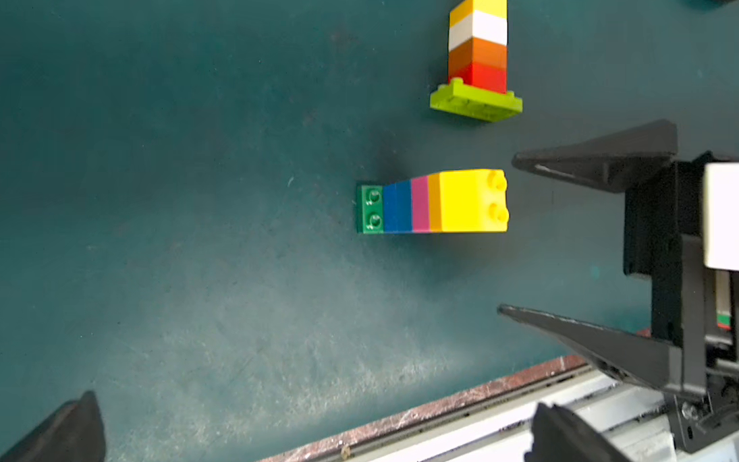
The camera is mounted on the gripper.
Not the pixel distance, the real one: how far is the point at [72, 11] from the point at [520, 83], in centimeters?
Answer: 34.1 cm.
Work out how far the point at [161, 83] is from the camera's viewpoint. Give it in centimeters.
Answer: 26.8 cm.
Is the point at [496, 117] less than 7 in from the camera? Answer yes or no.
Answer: No.
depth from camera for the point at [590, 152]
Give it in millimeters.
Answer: 265 mm.
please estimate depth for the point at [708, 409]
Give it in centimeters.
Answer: 43.5 cm.
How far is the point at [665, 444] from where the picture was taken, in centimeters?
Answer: 43.1 cm.
